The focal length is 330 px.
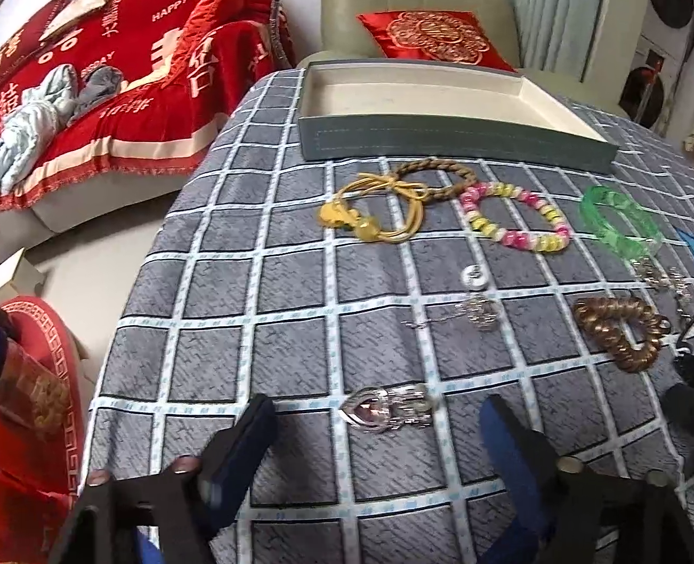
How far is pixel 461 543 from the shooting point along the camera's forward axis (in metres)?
0.081

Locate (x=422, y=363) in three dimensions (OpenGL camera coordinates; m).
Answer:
(0.031, -0.033, -0.130)

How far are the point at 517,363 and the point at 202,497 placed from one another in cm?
12.8

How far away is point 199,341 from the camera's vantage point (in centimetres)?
14.1

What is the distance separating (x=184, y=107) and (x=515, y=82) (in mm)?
797

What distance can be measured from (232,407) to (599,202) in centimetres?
29.2

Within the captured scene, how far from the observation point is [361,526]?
0.296ft

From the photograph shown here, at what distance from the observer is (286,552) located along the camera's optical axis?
8.5 centimetres

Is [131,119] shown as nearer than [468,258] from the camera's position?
No

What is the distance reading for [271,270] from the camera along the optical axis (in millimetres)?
168

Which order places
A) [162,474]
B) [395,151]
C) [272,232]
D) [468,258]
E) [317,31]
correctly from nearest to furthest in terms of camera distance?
[162,474]
[468,258]
[272,232]
[395,151]
[317,31]

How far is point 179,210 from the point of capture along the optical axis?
0.660 feet

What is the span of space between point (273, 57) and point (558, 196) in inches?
32.01

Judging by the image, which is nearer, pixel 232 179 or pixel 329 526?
pixel 329 526

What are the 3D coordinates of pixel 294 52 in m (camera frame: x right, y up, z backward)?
(-0.281, 1.126, -1.314)

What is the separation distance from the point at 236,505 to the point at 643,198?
387 mm

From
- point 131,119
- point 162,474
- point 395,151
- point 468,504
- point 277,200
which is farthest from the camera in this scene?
point 131,119

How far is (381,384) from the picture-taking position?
4.92 inches

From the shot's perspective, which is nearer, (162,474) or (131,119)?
(162,474)

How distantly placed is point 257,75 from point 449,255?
0.815 m

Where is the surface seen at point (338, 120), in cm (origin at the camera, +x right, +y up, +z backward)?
(-0.8, 11.2, -20.9)

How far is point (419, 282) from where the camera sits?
0.156 metres

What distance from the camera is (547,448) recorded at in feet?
0.220
